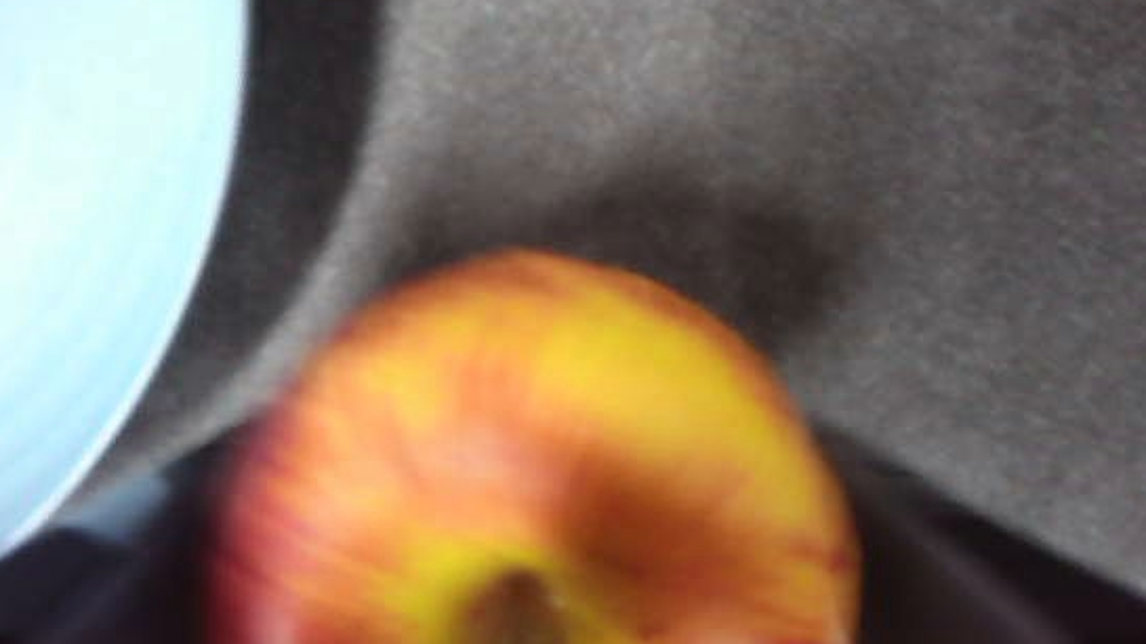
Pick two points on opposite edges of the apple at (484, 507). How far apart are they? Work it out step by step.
Actual size: about 6.2 cm
Endpoints: (217, 507), (846, 507)
Apparent size = 846 - 217 = 629 px
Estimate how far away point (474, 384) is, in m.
0.084
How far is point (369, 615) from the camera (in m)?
0.082
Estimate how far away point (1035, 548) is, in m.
0.095
